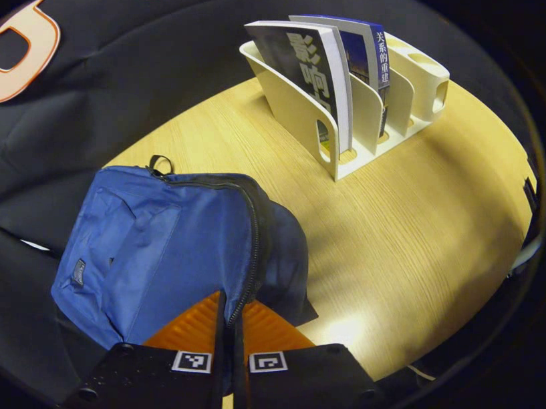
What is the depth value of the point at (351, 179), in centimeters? around 31.7 cm
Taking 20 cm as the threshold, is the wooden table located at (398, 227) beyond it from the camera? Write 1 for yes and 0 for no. 1
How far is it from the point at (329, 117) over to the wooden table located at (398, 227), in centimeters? around 19.2 cm
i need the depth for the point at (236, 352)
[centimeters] around 7.0 cm
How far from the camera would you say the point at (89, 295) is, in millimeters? around 189 mm
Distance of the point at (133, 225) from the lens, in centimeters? around 23.5 cm
